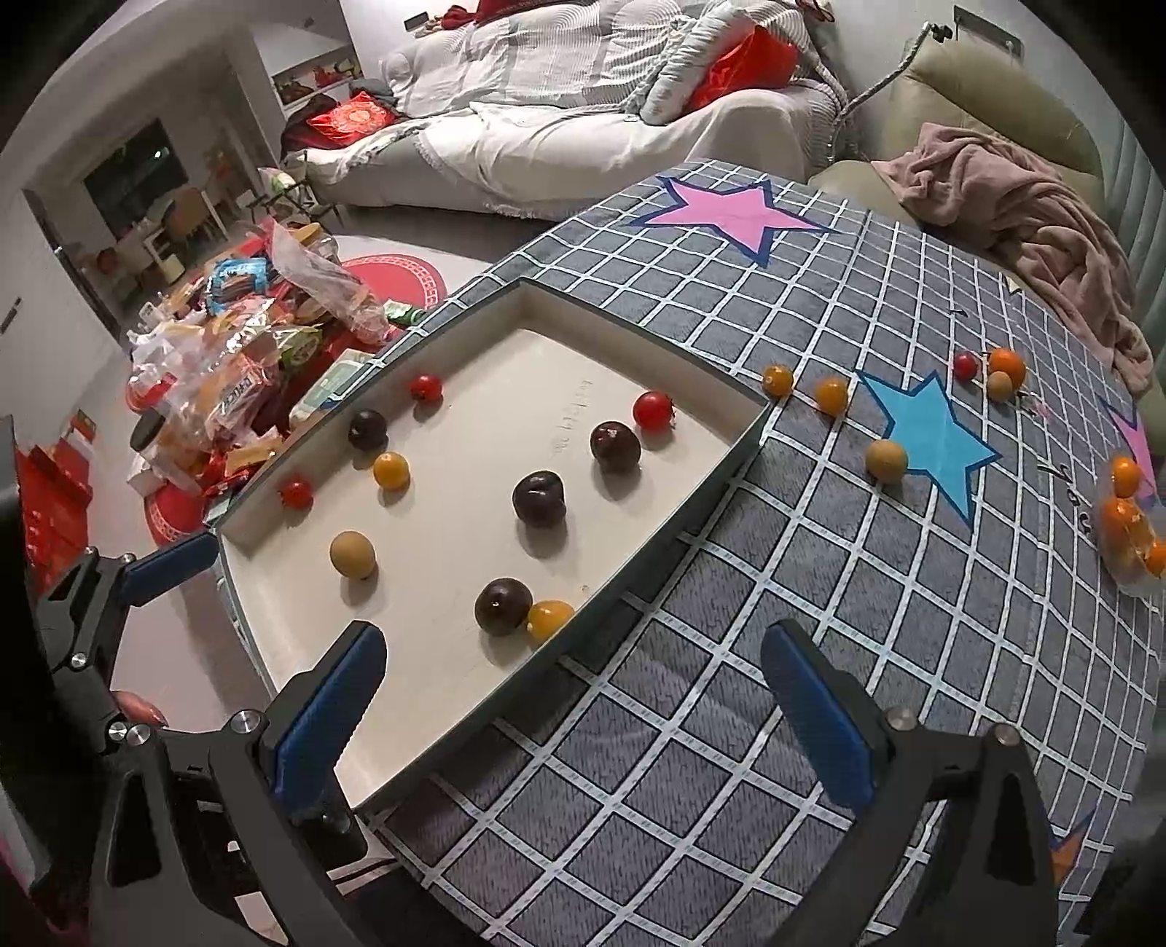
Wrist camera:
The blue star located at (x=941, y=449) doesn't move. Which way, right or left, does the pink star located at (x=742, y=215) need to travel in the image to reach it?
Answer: Right.
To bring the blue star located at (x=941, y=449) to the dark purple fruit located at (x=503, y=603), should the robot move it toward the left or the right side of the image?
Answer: Left.
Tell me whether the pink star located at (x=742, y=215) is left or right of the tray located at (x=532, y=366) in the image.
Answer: Right.
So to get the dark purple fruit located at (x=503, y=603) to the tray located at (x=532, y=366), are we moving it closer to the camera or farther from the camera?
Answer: Farther.
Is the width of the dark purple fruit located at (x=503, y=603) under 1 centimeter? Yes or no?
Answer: No.
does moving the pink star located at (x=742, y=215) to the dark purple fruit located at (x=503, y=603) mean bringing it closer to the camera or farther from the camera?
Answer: Closer.
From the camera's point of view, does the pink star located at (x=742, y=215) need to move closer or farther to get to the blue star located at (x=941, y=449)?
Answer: Closer.
